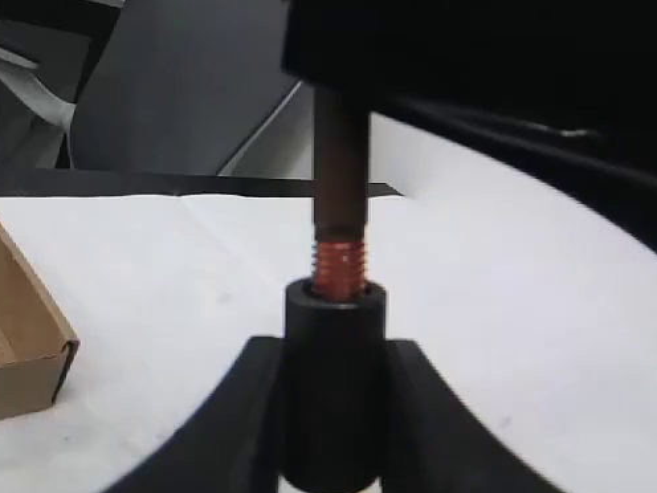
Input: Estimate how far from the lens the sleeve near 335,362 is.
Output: Roughly 4.2 inches from the viewpoint.
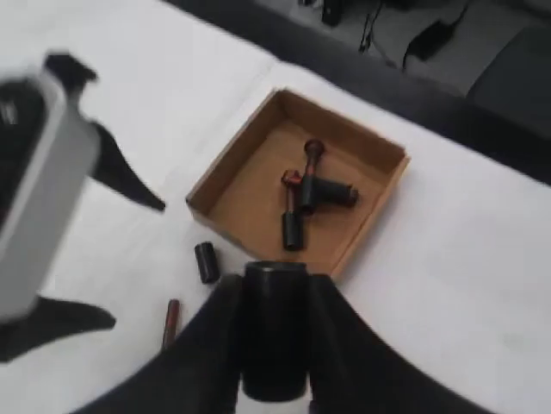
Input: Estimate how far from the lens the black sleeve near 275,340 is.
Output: Roughly 4.1 inches from the viewpoint.
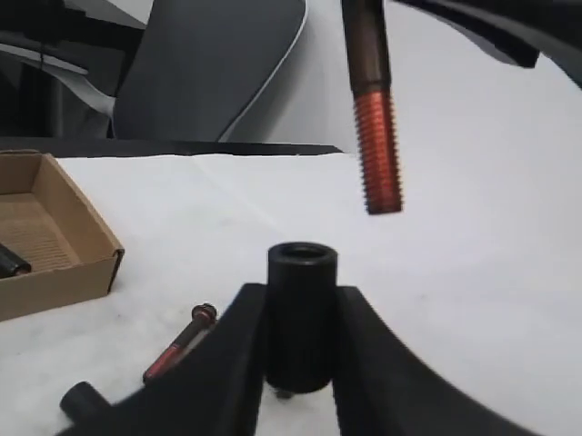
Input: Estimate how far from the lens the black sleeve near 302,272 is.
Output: Roughly 4.1 inches from the viewpoint.
